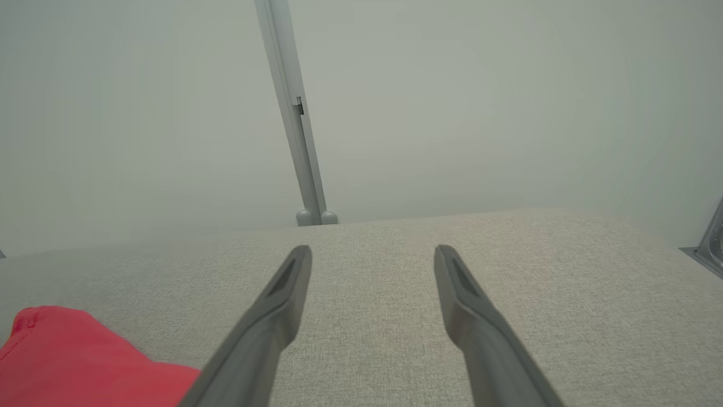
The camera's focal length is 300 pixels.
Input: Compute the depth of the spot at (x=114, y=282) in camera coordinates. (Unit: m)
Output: About 0.346 metres from the camera.
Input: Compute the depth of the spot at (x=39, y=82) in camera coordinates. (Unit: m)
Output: About 0.649 metres from the camera.
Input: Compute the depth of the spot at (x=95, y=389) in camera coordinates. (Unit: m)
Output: About 0.171 metres from the camera.
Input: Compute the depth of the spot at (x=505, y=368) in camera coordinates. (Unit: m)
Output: About 0.059 metres from the camera.
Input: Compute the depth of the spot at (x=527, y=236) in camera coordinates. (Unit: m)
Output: About 0.352 metres from the camera.
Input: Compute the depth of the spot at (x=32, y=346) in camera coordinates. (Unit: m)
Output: About 0.237 metres from the camera.
